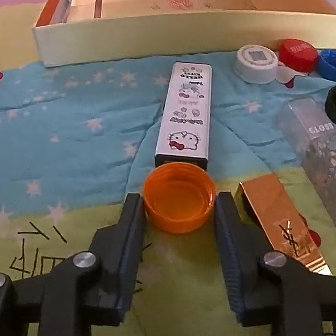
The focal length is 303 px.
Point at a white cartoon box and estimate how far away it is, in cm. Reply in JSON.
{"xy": [186, 120], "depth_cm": 15.4}
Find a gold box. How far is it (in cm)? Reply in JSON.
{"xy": [282, 231], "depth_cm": 10.6}
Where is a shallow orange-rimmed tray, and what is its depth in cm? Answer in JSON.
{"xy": [208, 31], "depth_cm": 20.4}
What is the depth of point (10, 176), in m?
0.134
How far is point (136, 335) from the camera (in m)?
0.090
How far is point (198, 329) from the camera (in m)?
0.093
